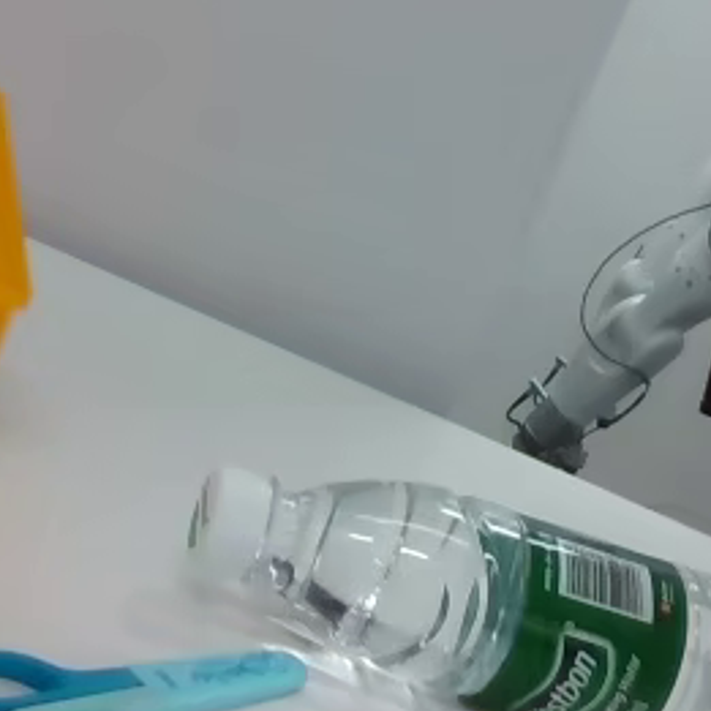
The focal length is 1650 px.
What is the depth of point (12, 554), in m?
0.507
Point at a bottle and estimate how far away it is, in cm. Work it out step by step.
Position in the image: (508, 614)
Edges: (440, 699), (503, 511)
Size in the image = √((503 − 440)² + (699 − 511)²) = 198 px
Real size ≈ 6.0 cm
Depth = focal length × real size ÷ size in the image = 1650 × 6.0 ÷ 198 = 50.0 cm
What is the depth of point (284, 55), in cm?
86.7
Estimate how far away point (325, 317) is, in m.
0.890
